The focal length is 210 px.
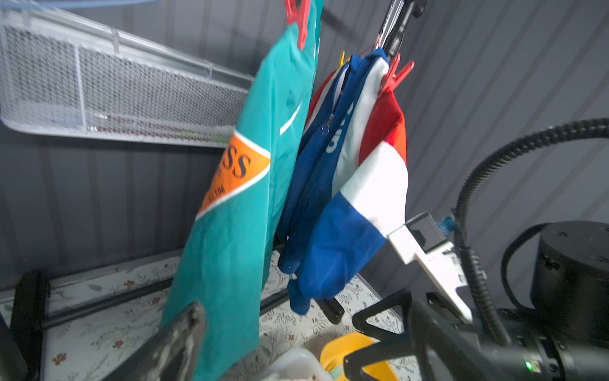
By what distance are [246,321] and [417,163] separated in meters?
0.634

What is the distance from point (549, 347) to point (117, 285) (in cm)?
68.4

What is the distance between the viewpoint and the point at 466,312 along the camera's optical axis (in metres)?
0.186

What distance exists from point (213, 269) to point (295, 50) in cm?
19.4

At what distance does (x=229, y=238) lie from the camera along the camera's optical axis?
18.9 centimetres

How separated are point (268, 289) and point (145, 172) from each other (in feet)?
1.346

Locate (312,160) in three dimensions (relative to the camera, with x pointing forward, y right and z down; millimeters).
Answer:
(467, 18, -62)

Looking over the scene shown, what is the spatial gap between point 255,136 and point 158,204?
491mm

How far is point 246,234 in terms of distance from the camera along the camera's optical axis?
0.625 feet

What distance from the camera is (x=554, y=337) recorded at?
16.3 centimetres

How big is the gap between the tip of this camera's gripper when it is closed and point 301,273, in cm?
22.4

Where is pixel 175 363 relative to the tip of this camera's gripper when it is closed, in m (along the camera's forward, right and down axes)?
(-0.016, -0.048, 0.010)

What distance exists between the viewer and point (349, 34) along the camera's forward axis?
61.9cm

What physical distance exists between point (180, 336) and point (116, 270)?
0.595 meters

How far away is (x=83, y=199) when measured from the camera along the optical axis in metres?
0.422

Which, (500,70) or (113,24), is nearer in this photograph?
(113,24)

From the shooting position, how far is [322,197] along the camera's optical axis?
0.398 m

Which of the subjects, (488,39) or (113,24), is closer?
(113,24)

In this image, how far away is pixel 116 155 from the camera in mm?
420

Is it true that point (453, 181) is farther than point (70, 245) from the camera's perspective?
Yes

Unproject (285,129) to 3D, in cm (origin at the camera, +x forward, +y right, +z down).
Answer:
(20.3, -1.8, -5.4)

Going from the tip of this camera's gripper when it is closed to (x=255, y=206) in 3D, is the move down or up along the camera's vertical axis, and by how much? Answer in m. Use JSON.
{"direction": "up", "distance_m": 0.038}

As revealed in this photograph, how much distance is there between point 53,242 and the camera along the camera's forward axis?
428 millimetres

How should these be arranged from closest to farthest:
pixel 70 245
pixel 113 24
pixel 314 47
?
1. pixel 314 47
2. pixel 113 24
3. pixel 70 245

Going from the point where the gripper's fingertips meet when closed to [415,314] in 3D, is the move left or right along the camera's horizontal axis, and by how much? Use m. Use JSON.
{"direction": "right", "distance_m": 0.047}

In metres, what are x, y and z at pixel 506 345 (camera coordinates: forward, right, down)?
(0.162, 0.154, 0.110)

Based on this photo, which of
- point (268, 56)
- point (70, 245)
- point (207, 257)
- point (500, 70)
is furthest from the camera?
point (500, 70)
